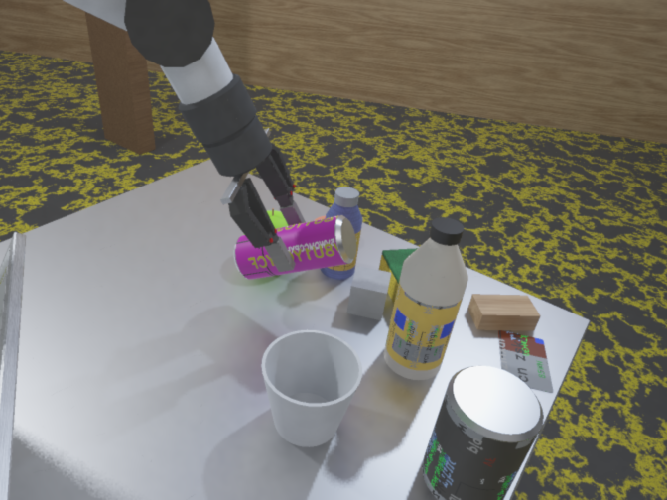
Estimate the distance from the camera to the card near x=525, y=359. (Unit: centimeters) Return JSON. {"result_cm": 60.4}
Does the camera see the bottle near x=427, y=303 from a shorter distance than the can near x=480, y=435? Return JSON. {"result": false}
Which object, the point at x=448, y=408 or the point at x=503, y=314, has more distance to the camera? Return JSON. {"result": "point at x=503, y=314"}
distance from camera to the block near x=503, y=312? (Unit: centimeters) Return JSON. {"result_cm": 63.3}
